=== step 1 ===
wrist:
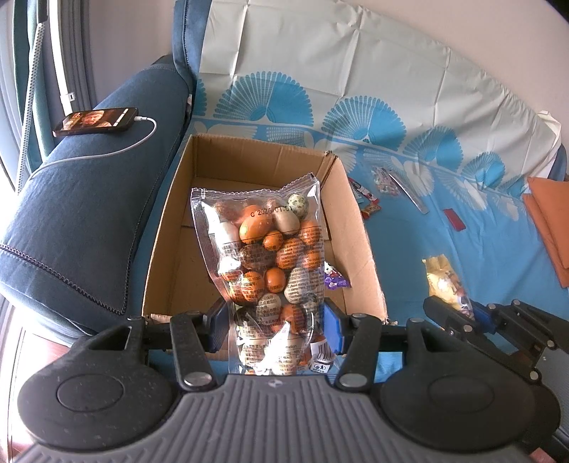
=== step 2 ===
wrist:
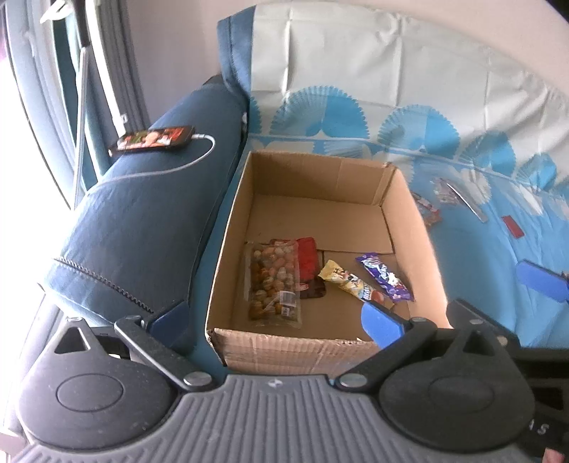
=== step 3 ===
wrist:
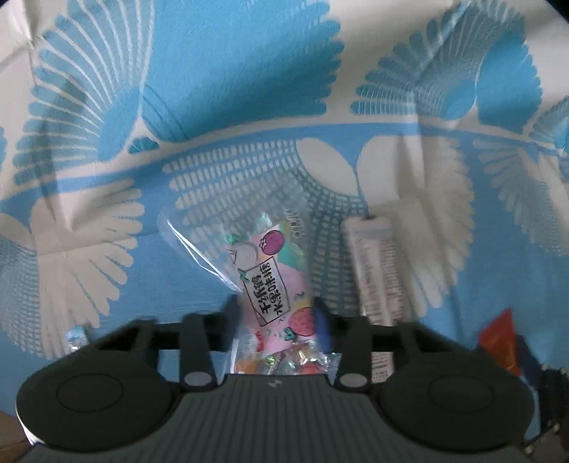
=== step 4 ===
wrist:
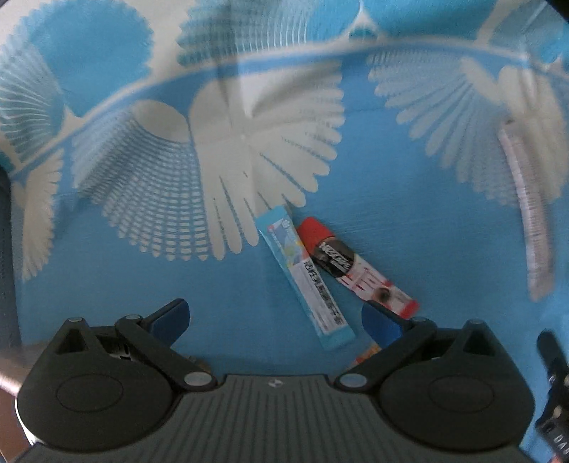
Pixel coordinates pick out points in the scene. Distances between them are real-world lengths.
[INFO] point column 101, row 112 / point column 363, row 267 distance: 252 millimetres.
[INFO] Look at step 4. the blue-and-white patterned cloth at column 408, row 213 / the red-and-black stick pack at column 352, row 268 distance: 55 millimetres.
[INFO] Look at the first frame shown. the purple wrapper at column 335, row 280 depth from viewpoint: 390 millimetres.
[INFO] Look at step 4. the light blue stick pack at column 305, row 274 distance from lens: 176 millimetres.
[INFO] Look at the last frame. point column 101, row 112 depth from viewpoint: 180 millimetres.
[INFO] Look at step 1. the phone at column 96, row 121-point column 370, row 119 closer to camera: The phone at column 96, row 121.
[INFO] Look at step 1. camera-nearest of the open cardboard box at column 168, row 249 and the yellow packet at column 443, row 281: The yellow packet.
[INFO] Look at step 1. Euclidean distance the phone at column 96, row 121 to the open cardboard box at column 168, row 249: 273 millimetres.
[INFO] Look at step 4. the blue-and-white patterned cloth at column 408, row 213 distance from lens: 168 millimetres.
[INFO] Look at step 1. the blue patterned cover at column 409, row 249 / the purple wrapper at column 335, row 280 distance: 272 millimetres.
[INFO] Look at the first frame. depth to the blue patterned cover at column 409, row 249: 554 millimetres.
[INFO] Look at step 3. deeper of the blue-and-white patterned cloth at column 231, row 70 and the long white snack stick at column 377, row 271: The long white snack stick.
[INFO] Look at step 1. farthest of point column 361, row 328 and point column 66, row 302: Point column 66, row 302.
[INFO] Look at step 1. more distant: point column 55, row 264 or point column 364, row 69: Point column 364, row 69.
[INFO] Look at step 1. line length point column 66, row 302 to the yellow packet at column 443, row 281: 365 millimetres.
